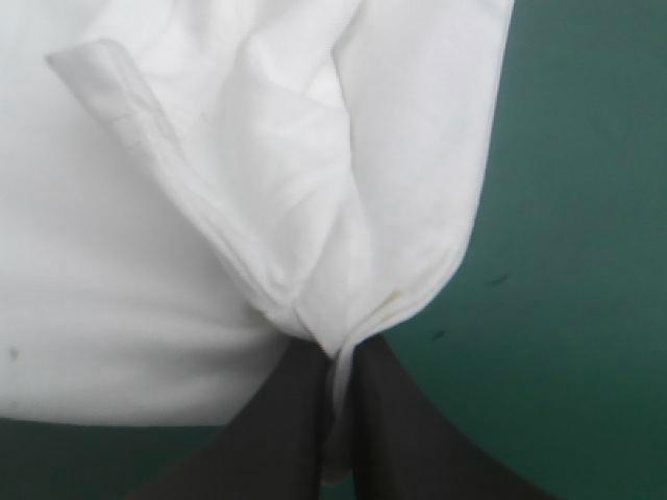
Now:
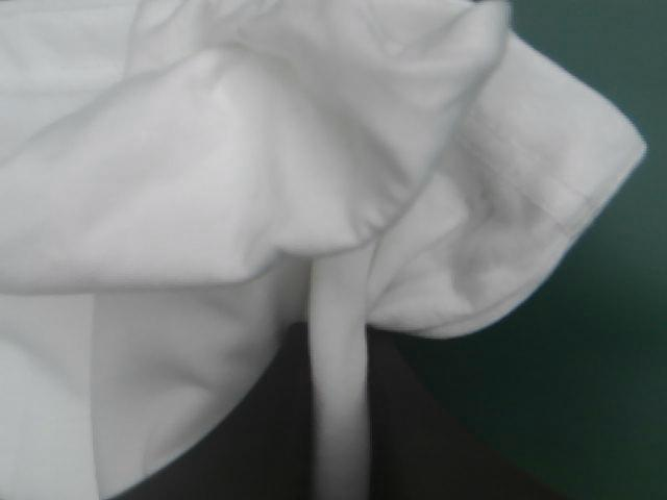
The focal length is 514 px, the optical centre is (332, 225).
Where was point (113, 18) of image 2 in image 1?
out of view
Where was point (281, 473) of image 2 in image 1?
on the gripper
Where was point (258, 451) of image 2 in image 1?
on the gripper
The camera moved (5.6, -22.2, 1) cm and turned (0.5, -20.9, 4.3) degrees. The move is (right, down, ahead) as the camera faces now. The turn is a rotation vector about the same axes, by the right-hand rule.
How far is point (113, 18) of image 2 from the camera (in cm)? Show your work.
Same point in image 1: out of view, so can't triangulate
Depth by eye: about 13.1 cm
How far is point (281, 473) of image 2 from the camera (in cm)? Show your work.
Same point in image 1: it moves with the camera, so can't triangulate
Depth by eye: about 6.4 cm
